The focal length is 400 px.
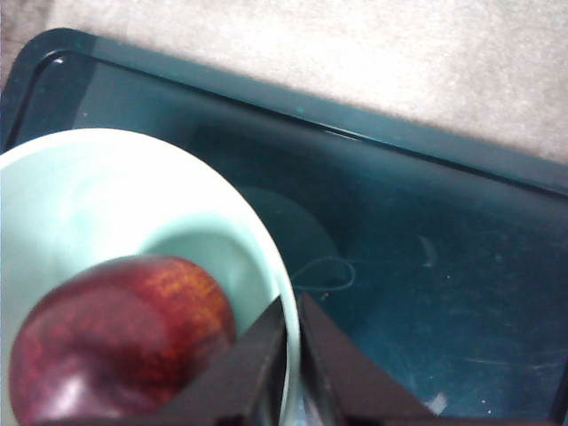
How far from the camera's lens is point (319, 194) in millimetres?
155

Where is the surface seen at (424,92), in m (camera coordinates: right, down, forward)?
(0.051, -0.045, 0.152)

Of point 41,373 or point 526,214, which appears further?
point 526,214

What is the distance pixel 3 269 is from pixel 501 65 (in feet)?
0.627

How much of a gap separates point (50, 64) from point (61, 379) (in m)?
0.150

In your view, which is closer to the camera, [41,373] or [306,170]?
[41,373]

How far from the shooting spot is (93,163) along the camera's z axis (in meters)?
0.127

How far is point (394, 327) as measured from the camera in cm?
14.5

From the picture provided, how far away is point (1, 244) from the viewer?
136 millimetres

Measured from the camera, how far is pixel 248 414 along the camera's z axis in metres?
0.068

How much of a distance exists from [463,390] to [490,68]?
0.115 metres

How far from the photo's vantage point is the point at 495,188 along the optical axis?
141mm

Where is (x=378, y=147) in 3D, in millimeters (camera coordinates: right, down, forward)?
(33, -24, 151)

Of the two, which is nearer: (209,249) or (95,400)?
(95,400)

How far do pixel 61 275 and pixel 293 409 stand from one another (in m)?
0.107

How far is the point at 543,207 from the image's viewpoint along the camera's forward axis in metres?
0.137

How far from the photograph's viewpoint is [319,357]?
0.276 ft

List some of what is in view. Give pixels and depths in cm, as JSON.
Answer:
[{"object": "bowl", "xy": [106, 194], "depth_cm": 14.1}, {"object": "tray", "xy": [427, 248], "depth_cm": 14.5}, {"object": "plum", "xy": [115, 336], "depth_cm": 10.6}]
